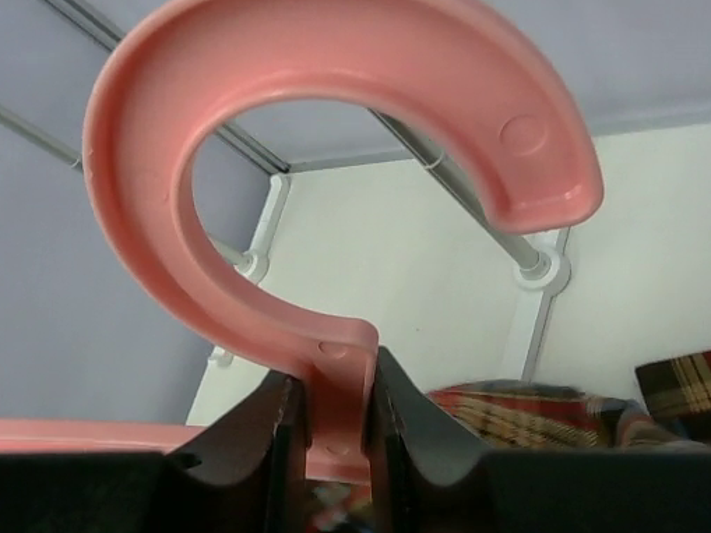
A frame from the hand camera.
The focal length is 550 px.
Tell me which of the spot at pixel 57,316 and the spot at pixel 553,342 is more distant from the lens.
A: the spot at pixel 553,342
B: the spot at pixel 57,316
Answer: B
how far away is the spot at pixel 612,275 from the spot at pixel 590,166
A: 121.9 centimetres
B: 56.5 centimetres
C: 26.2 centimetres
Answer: B
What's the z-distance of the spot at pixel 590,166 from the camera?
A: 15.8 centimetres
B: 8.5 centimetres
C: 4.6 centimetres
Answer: B
